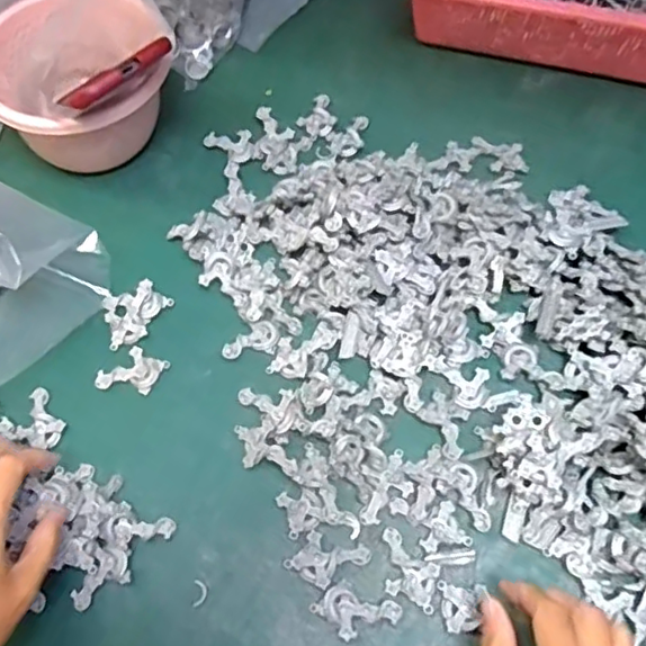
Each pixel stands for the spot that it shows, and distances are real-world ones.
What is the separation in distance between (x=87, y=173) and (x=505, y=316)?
1.152 feet

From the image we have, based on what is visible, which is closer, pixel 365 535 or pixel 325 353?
pixel 365 535

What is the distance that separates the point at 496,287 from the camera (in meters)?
0.51

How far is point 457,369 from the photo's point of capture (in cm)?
48.4

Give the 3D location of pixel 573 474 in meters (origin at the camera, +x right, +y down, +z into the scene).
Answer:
(0.155, 0.096, 0.453)

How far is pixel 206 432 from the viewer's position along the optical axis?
1.497 feet

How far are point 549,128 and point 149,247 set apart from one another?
0.34 metres

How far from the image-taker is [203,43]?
0.62m

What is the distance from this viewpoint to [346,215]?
498 millimetres

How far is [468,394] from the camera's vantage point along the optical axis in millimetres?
476

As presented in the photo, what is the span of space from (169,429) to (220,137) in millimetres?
255

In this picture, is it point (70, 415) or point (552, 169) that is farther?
point (552, 169)

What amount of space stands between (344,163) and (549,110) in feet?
0.60

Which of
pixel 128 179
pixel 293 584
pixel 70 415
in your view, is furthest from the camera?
pixel 128 179

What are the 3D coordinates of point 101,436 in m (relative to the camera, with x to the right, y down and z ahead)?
(-0.152, 0.078, 0.452)

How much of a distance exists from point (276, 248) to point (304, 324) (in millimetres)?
69

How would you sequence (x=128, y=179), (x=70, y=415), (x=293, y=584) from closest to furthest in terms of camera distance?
(x=293, y=584) < (x=70, y=415) < (x=128, y=179)

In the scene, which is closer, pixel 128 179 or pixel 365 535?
pixel 365 535

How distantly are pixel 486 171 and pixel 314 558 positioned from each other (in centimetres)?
33.3

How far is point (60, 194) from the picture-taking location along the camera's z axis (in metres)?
0.55

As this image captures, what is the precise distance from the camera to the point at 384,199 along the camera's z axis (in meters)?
0.52

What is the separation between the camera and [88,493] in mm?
408

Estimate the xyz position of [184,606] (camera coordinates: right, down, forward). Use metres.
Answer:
(-0.085, 0.172, 0.403)
